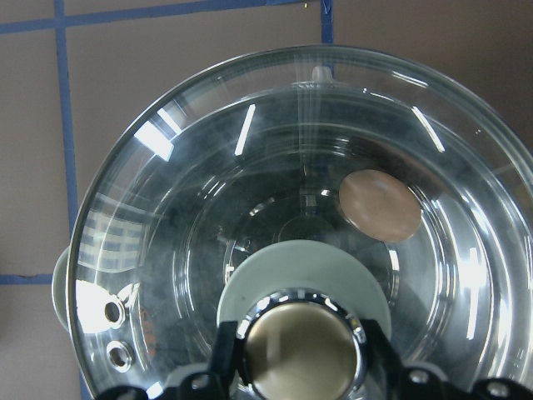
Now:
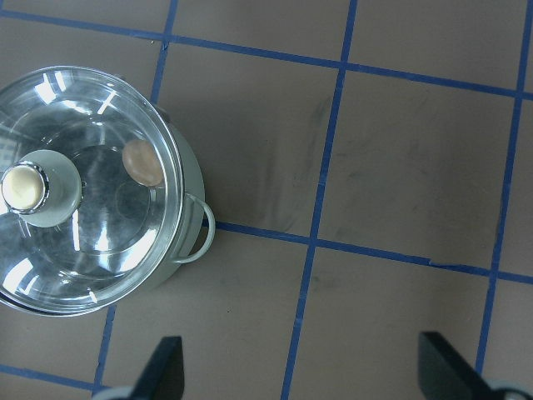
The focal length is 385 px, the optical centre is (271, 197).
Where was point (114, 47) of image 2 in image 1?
[248, 30]
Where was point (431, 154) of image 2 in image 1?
out of view
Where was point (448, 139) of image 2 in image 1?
out of view
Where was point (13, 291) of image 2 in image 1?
out of view
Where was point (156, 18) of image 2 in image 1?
out of view
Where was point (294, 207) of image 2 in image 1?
out of view
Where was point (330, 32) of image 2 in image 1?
out of view
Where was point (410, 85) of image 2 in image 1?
out of view
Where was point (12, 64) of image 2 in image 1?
[103, 94]
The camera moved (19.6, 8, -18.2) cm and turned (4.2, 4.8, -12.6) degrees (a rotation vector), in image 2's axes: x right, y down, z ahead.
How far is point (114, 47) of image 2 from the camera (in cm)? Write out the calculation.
Same point in image 1: (248, 30)
Lens distortion: small
Without the rotation = (248, 30) rotated by (-4.2, -4.8, 12.6) degrees = (250, 57)
Disparity in x = 250 - 114 = 136 px
Pixels from centre = 250 - 271 = -21 px
Depth = (focal length * move right - pixels from centre * move ahead) / disparity = (385 * 19.6 - (-21) * (-18.2)) / 136 = (7546 - 382.2) / 136 = 7163.8 / 136 = 52.7 cm
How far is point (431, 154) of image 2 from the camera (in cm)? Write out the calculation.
Same point in image 1: out of view, so can't triangulate
Depth ~ 50.7 cm
